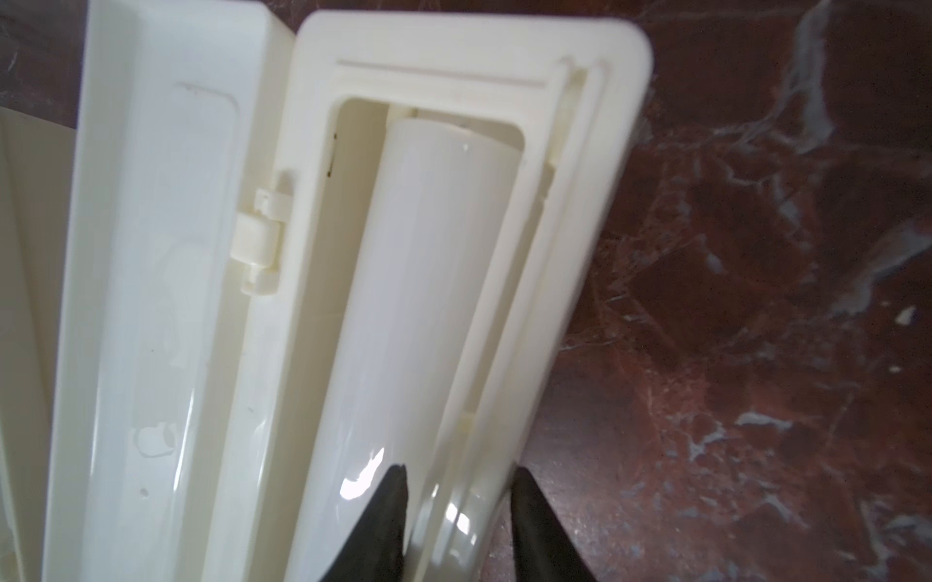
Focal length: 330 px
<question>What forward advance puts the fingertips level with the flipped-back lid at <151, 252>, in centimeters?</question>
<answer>Approximately 4.3 cm</answer>
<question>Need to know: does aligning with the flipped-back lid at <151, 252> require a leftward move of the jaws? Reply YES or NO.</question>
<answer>YES</answer>
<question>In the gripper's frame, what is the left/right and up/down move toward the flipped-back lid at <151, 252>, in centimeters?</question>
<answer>Left by 10.5 cm / up by 4.9 cm</answer>
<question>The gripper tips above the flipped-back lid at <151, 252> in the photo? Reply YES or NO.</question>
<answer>NO</answer>
